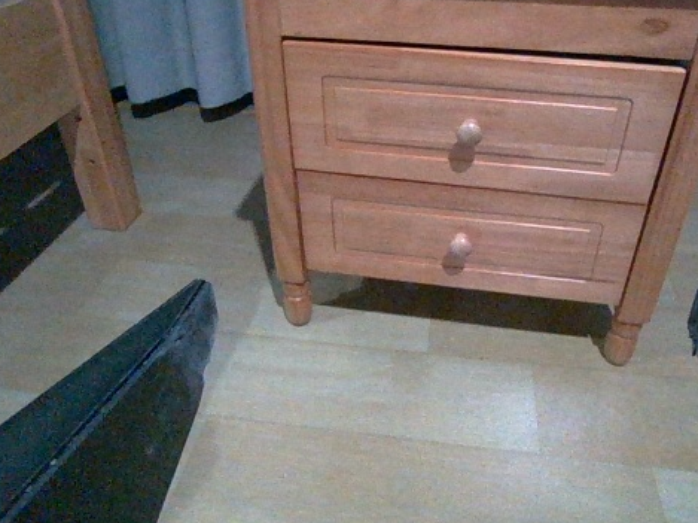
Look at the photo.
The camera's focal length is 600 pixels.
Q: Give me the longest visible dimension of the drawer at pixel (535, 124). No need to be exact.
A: approx. 0.35 m
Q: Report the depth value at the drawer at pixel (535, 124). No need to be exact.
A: approx. 0.54 m
